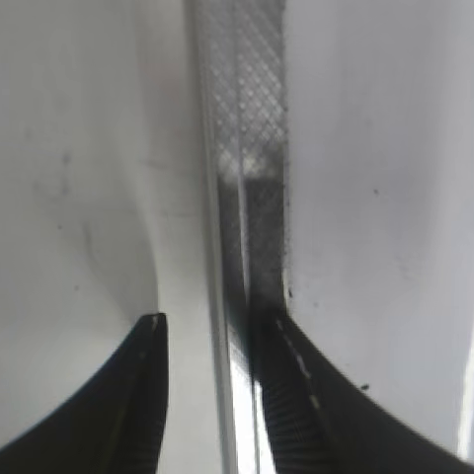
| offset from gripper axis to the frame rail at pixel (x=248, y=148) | 0.3 inches to the right and 2.0 inches up |
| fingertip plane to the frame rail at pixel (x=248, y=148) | 0.5 inches |
